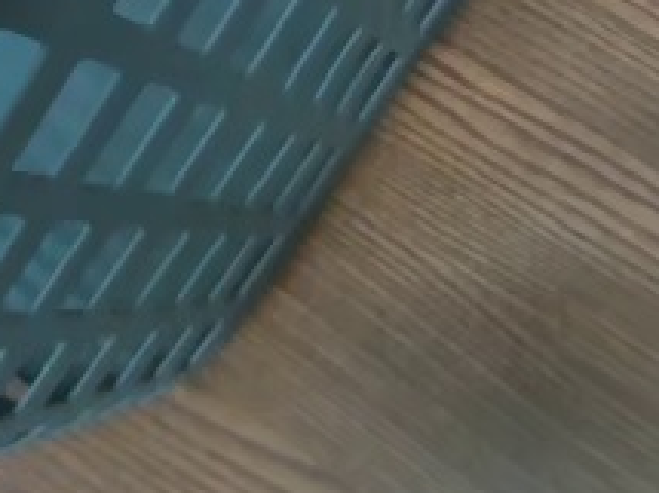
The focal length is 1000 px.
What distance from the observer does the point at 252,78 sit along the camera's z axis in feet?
0.895

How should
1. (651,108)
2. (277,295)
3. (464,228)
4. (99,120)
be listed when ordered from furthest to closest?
(277,295)
(464,228)
(651,108)
(99,120)

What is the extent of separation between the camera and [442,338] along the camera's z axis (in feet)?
1.231

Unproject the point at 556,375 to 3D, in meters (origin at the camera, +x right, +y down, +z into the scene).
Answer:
(0.083, 0.047, 0.357)

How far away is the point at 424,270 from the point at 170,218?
12.2cm

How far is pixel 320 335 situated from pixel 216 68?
162mm

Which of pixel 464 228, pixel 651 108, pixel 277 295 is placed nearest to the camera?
pixel 651 108

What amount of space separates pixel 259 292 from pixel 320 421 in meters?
0.055

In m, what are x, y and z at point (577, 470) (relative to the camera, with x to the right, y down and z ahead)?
(0.090, 0.081, 0.351)

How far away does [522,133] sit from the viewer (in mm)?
368

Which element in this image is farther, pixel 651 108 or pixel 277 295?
pixel 277 295

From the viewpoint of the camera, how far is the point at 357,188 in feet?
1.288

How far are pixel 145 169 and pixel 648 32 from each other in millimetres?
192

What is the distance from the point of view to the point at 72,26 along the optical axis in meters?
0.198

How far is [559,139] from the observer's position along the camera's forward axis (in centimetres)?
36.3

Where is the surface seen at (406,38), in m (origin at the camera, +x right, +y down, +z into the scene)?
(0.028, -0.070, 0.351)

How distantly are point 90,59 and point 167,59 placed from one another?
2.0 cm

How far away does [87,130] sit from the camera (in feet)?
0.733

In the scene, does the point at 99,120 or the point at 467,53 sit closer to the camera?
the point at 99,120

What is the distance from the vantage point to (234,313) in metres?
0.389

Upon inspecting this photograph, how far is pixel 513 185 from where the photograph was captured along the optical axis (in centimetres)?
36.8
